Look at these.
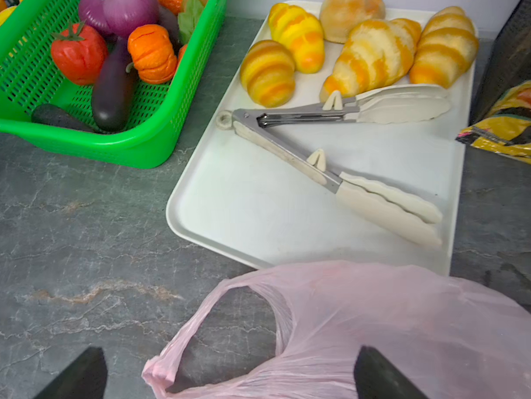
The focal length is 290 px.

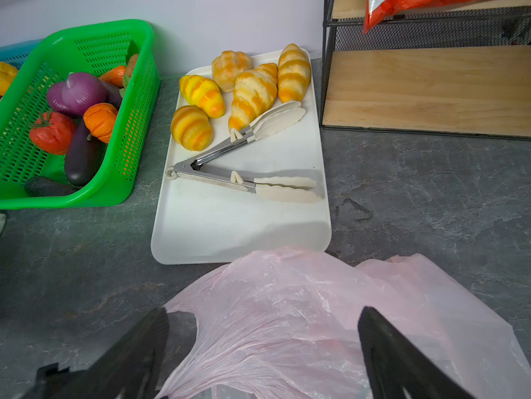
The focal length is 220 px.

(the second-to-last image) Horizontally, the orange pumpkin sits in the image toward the left.
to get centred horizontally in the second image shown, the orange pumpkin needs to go right.
